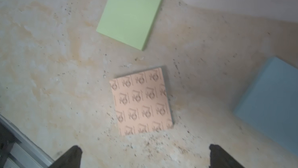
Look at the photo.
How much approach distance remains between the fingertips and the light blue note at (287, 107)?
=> approx. 54 millimetres
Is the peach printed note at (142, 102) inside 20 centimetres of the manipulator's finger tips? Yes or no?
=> yes
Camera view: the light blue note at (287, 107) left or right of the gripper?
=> right
